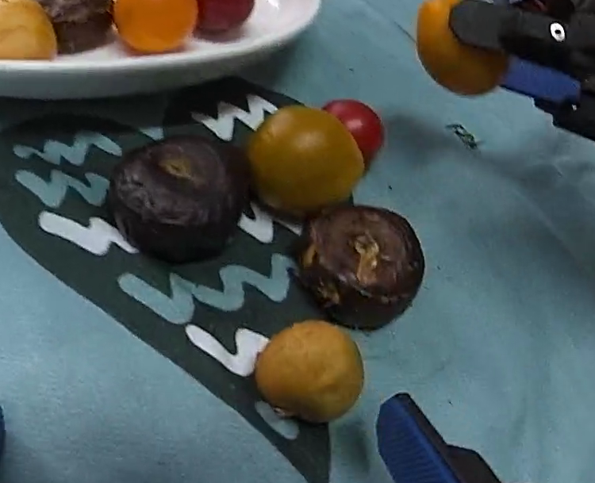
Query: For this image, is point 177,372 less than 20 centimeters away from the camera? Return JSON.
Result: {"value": true}
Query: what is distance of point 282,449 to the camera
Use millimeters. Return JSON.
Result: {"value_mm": 121}
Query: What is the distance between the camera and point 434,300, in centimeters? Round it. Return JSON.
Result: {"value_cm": 18}
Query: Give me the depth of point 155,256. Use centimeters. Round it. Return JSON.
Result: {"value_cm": 14}
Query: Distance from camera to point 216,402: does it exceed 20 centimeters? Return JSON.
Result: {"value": false}
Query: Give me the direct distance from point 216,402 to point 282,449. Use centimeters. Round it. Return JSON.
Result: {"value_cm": 2}
